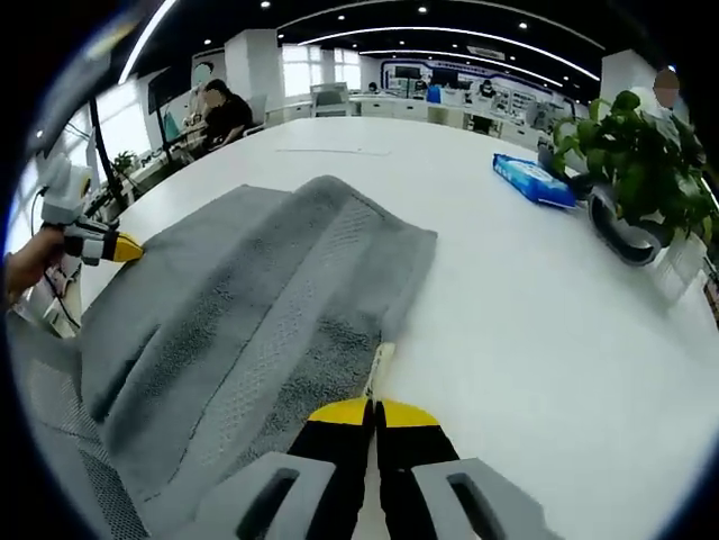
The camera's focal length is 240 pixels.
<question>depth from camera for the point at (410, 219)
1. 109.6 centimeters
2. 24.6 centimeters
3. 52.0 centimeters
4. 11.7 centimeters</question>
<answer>2</answer>
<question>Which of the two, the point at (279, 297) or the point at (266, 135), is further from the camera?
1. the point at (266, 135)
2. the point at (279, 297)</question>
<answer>1</answer>
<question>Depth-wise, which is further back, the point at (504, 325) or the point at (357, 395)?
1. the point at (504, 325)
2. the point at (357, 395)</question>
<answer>1</answer>
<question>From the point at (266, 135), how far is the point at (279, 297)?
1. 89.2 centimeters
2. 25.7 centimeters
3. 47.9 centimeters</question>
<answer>1</answer>
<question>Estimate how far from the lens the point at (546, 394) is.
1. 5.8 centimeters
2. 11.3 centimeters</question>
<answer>2</answer>
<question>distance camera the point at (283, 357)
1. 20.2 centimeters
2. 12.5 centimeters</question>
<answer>2</answer>
